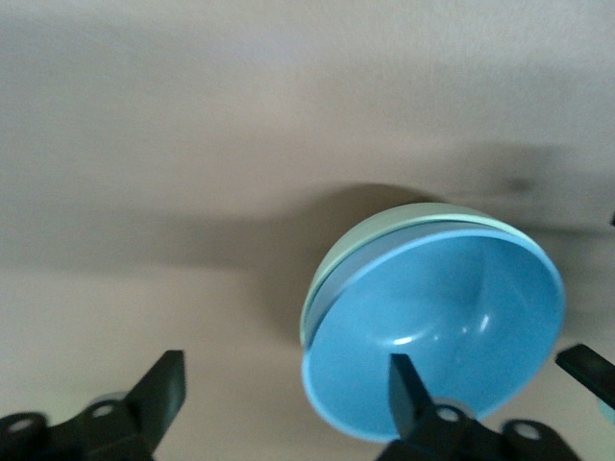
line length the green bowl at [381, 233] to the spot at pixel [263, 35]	0.11 m
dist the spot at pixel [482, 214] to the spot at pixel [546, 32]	0.09 m
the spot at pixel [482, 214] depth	0.18 m
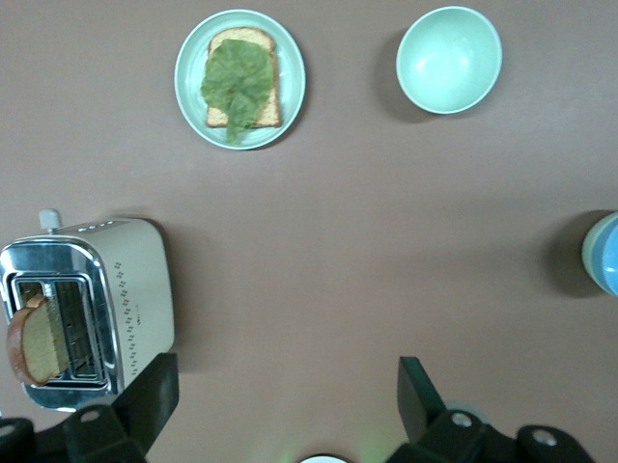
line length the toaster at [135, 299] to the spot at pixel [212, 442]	0.36 m
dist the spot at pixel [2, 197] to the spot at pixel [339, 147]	0.60 m
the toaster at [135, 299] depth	0.54 m
